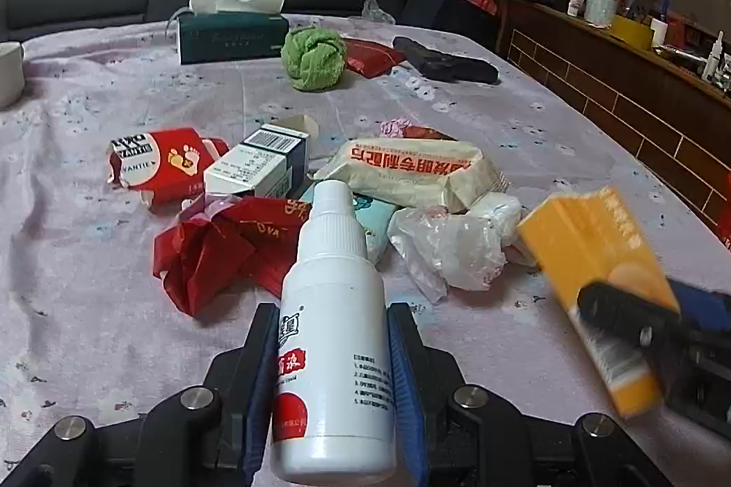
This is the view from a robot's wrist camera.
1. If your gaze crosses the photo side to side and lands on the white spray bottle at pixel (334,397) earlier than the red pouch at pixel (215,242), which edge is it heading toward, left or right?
left
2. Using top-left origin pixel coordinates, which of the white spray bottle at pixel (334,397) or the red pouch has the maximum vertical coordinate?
the white spray bottle
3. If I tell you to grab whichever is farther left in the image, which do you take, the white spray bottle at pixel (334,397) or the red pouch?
the red pouch
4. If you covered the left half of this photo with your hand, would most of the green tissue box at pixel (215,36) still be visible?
no
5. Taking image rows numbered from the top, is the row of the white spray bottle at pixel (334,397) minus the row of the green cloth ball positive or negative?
positive
